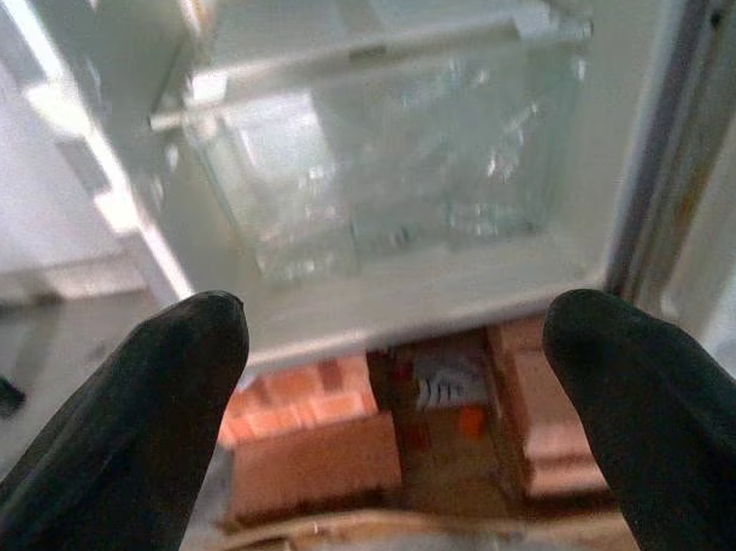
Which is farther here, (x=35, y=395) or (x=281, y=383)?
(x=35, y=395)

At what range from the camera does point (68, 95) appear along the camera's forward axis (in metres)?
0.292

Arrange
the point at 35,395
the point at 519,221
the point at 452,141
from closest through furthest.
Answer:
the point at 452,141, the point at 519,221, the point at 35,395

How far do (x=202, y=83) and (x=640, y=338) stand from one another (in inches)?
15.10

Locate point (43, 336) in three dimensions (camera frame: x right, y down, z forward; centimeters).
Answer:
(-60.8, 11.4, 91.0)

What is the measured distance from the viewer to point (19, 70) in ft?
0.911

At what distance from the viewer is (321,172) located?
470 millimetres

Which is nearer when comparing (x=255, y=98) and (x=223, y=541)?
(x=255, y=98)

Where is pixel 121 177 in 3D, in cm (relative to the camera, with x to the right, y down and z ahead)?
(-16.9, -6.7, 33.4)

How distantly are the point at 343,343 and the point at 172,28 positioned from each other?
35.9cm

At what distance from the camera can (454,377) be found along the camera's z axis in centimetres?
69.7

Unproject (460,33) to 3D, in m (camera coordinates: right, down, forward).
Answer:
(0.072, -0.187, 0.378)

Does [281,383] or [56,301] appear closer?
[281,383]

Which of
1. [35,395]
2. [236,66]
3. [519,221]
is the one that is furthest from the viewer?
[35,395]

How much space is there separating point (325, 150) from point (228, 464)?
1.482ft

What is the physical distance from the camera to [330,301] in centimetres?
52.3

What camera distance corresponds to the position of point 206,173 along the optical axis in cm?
47.6

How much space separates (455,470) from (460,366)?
0.511 feet

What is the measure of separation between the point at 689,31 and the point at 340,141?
27.1 cm

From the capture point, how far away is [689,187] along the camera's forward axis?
0.358 m

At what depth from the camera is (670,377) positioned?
66 mm

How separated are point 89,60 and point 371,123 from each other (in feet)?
0.721

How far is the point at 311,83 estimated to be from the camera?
0.393 meters
